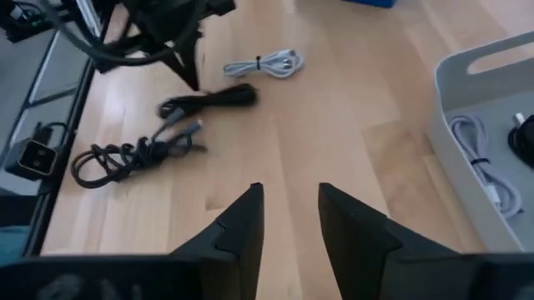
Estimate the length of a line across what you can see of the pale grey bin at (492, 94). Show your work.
Actual span ≈ 15.5 cm
Edges: (480, 47), (480, 237)
Span in pixels = 237 - 47 = 190 px
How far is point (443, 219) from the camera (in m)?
0.236
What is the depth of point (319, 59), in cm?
35.9
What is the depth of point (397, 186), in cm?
25.9
